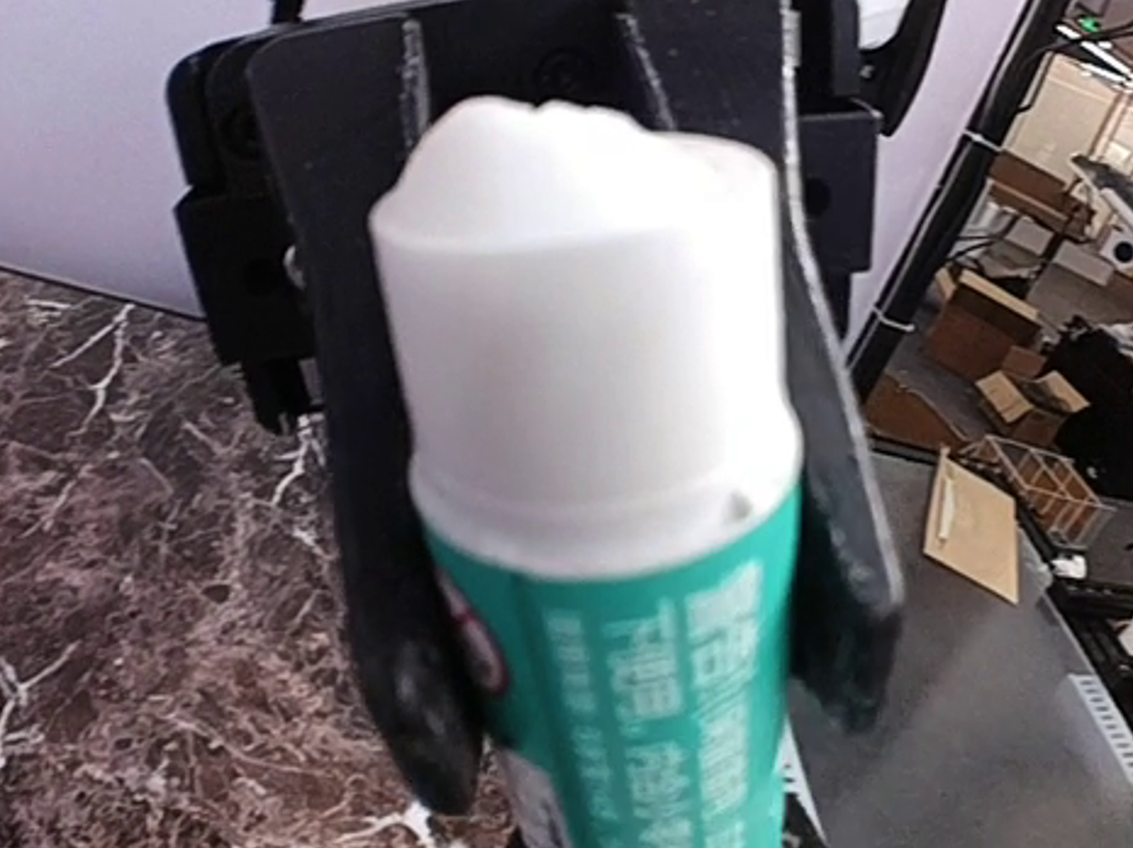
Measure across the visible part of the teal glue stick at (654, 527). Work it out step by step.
Physical size ≈ 2.2 cm
Edges: (433, 546), (797, 515)
Size in pixels = sqrt((797 - 433)^2 + (546 - 515)^2) = 365 px
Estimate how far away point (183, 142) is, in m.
0.10
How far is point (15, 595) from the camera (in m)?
0.37
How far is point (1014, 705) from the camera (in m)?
0.61
